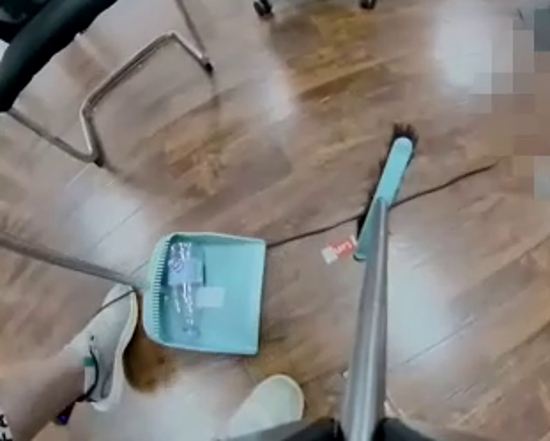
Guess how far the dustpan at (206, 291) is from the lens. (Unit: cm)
61.7 centimeters
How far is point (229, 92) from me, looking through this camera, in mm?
865 millimeters
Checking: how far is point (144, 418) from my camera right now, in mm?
576 millimeters
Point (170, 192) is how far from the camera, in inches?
30.7 inches
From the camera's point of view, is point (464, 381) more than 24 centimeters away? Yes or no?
yes
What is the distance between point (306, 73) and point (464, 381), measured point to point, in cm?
92.8 centimeters
